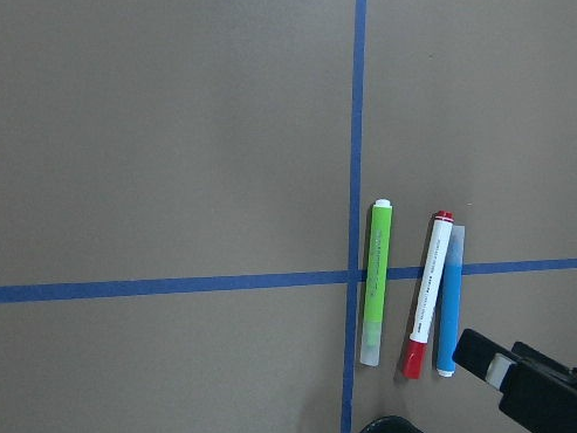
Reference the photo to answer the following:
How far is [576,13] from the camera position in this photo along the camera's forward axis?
0.538 meters

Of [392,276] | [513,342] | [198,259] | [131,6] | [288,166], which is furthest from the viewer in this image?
[513,342]

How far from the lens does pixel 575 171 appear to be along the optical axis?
555 millimetres

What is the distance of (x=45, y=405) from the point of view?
344mm

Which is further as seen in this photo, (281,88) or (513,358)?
(281,88)

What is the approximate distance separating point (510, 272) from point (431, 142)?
16.0 cm

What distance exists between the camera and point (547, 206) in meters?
0.539

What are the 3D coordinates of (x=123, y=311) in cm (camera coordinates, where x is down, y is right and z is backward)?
(6.2, -10.7, -36.0)

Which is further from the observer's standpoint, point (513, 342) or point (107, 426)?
point (513, 342)

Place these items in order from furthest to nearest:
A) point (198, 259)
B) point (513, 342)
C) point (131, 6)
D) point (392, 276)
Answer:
point (513, 342), point (392, 276), point (198, 259), point (131, 6)

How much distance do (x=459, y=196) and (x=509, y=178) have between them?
0.217ft

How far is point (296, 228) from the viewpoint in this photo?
0.413 metres

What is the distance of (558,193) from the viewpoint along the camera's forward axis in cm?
54.5

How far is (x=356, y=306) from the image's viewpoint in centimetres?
44.3

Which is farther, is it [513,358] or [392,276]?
[392,276]

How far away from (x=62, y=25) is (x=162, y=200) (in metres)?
0.123

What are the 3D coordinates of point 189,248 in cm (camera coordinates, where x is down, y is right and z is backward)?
(2.2, -6.8, -37.6)

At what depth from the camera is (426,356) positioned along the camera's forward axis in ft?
1.577

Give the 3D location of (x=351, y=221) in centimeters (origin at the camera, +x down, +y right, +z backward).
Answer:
(0.4, 5.1, -43.5)

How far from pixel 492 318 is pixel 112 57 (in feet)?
1.317

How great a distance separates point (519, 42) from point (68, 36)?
39.8cm

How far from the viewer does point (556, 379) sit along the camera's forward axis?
298mm

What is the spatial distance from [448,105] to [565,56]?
0.167 meters
